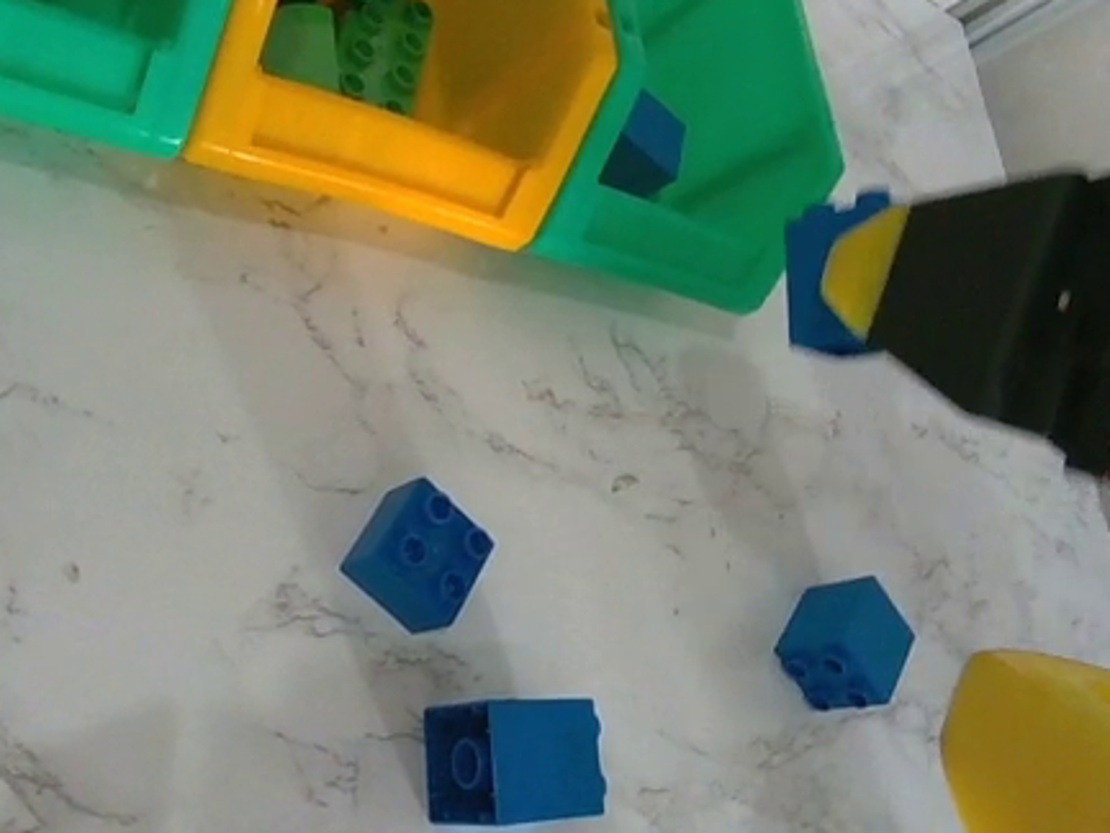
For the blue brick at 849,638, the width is 4.8 centimetres.
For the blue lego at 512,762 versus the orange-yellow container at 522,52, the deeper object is the orange-yellow container.
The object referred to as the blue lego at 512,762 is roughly 4.8 centimetres long.
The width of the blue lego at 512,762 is 3.1 centimetres.
